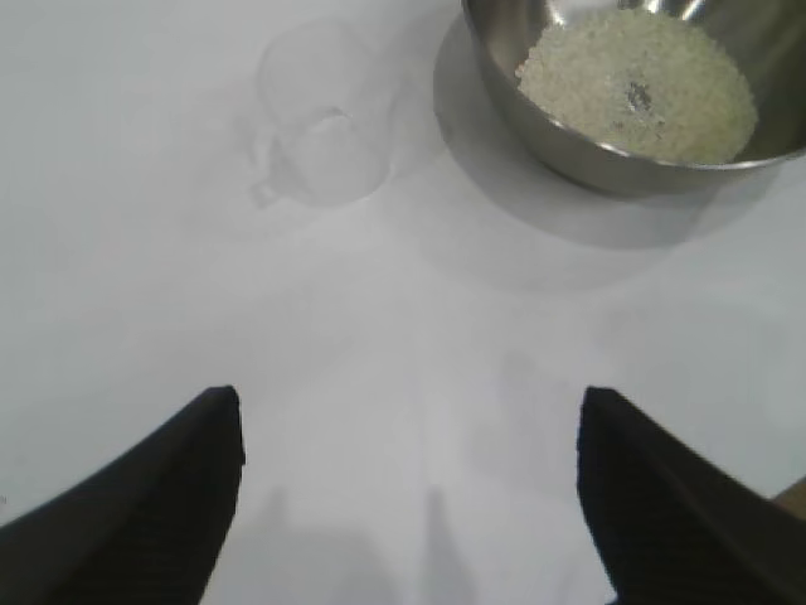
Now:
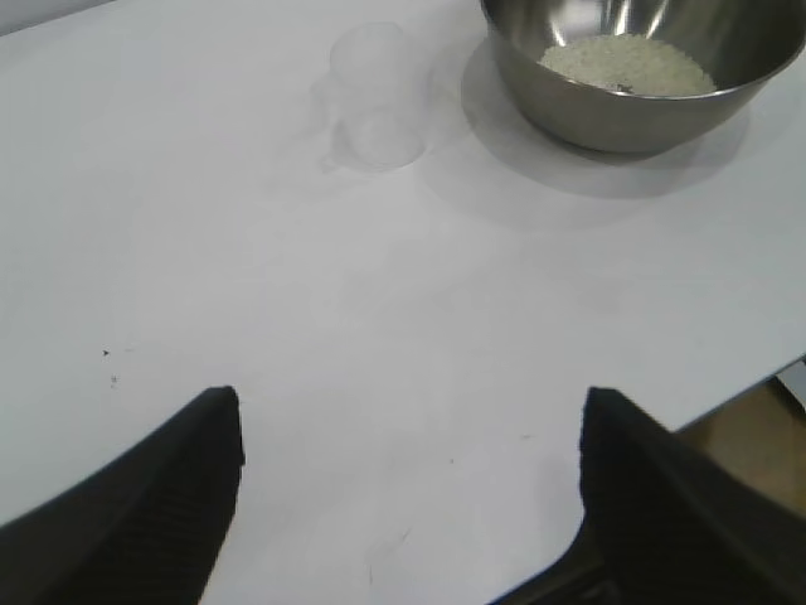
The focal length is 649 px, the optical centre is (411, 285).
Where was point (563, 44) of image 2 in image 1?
[564, 24]
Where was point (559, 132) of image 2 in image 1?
[559, 169]
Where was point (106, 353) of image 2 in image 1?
out of view
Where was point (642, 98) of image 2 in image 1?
[676, 166]
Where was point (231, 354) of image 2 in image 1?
hidden
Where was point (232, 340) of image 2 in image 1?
hidden
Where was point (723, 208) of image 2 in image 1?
[752, 264]
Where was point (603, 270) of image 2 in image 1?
[606, 352]
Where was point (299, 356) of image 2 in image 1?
hidden
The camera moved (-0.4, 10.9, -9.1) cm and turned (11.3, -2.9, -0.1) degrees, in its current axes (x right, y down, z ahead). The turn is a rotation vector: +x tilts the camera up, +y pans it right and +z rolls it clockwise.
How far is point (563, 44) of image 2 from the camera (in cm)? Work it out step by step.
Match in image 1: (564, 24)
Lens distortion: small
Corrected for the turn = (564, 24) rotated by (-11.3, 2.9, 0.1) degrees = (590, 161)
Shift in y = 161 - 44 = 117 px
Pixels from centre = 161 - 285 = -124 px
Depth = (focal length * move down - pixels from centre * move ahead) / shift = (649 * 10.9 - (-124) * (-9.1)) / 117 = (7074.1 - 1128.4) / 117 = 5945.7 / 117 = 50.8 cm
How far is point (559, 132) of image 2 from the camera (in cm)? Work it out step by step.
Match in image 1: (559, 169)
Lens distortion: small
Corrected for the turn = (559, 169) rotated by (-11.3, 2.9, 0.1) degrees = (592, 298)
Shift in y = 298 - 132 = 166 px
Pixels from centre = 298 - 285 = 13 px
Depth = (focal length * move down - pixels from centre * move ahead) / shift = (649 * 10.9 - 13 * (-9.1)) / 166 = (7074.1 - (-118.3)) / 166 = 7192.4 / 166 = 43.3 cm
